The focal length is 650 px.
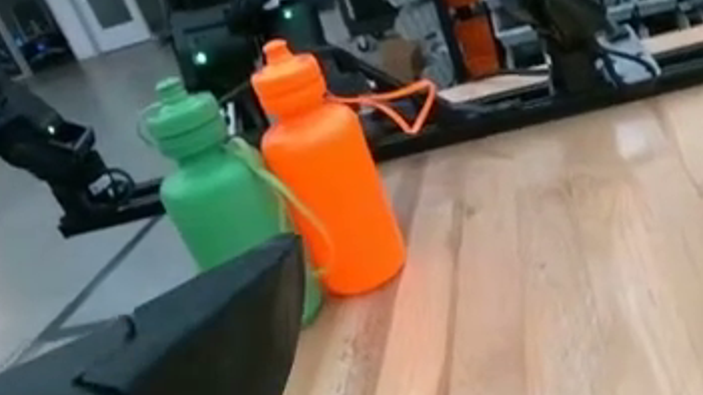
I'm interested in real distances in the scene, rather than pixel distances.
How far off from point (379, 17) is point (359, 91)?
3104 millimetres

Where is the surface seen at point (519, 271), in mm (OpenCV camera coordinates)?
(122, 53, 458)

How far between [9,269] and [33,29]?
2.83m

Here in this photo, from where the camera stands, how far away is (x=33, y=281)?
3027mm

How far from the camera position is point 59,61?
5540 millimetres

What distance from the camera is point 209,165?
0.43 m

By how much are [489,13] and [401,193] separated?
6.539ft

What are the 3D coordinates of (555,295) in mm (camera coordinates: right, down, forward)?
(136, 66, 422)

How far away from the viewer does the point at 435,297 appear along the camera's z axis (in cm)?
47.1

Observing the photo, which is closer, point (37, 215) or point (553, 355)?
point (553, 355)

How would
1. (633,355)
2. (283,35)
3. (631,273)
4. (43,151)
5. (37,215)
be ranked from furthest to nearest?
(37,215), (43,151), (283,35), (631,273), (633,355)

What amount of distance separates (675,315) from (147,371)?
0.37m

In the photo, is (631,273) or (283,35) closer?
(631,273)

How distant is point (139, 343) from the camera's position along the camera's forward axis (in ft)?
0.24

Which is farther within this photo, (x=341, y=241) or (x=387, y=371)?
(x=341, y=241)

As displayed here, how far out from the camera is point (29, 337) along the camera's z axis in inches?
102.09

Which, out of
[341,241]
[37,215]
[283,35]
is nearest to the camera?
[341,241]

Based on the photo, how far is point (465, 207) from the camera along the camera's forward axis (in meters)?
0.57

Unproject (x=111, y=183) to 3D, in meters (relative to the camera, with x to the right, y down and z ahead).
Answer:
(-0.288, -0.019, 0.852)

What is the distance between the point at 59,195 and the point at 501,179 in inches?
20.86

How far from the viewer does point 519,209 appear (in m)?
0.53

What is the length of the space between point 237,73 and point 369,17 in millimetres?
3105

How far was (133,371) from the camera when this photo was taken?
67mm
